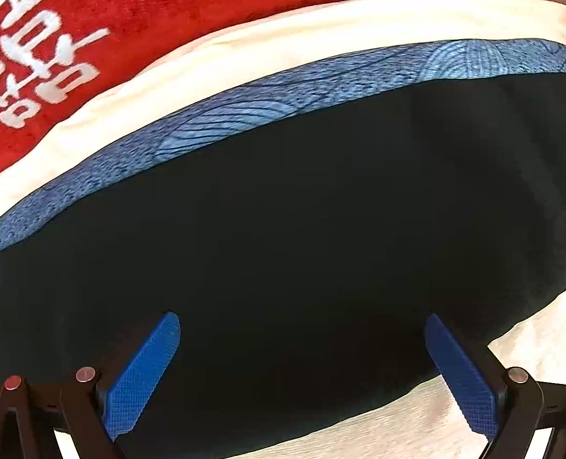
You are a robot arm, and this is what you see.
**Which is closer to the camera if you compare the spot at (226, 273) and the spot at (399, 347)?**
the spot at (399, 347)

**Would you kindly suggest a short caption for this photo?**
A gripper with blue textured pads reaches over a black cloth item with a patterned blue band.

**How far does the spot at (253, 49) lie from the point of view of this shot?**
173 millimetres

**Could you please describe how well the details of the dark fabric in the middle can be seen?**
The dark fabric is so black that few details show, though some soft folds are visible.

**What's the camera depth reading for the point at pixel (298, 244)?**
136 millimetres

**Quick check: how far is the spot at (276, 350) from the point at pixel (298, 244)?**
49 millimetres

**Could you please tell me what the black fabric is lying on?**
A cream-coloured cloth

